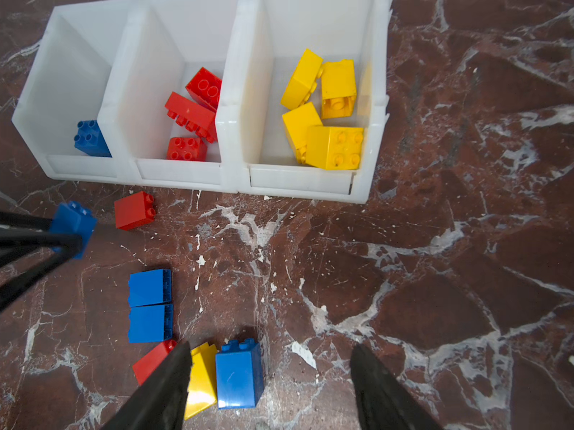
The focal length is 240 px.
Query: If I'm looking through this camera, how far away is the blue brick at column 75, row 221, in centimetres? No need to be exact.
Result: 20
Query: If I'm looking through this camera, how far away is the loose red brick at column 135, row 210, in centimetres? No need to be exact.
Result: 26
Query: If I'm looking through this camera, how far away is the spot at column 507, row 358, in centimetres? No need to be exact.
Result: 21
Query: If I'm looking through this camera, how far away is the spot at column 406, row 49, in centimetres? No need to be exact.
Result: 28
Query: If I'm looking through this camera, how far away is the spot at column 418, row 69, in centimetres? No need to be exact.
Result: 27
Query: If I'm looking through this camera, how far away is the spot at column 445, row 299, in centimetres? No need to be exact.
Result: 22
